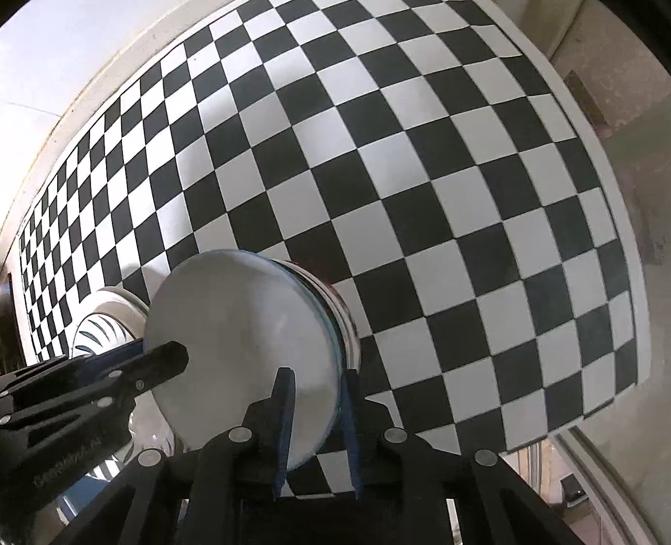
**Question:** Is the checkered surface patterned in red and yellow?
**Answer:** No, it's black and white.

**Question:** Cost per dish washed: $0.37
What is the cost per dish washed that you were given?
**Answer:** $0.37

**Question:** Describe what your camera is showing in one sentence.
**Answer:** A stack of round plates and some other dishes sit on a black-and-white checkered surface, with my dark gripper reaching in from the bottom of the view.

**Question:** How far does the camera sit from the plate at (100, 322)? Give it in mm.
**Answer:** 232

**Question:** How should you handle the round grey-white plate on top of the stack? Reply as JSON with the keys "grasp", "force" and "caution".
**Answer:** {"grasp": "pinch the rim of the top plate", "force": "gentle but firm", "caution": "lift slowly and keep it level so the dishes underneath don't shift"}

